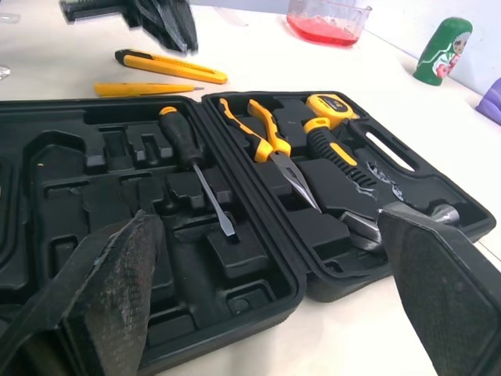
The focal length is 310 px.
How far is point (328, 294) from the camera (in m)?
0.184
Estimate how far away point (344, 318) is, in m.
0.187
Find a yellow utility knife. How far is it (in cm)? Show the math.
Location: (173, 68)
Edge pixels: (115, 55), (228, 78)
Size in the image = sqrt((228 - 115)**2 + (78 - 55)**2) = 115 px
True size ~ 14.9 cm
Distance = focal length * true size / size in the image = 310 * 14.9 / 115 = 40.2 cm
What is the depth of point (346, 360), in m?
0.169
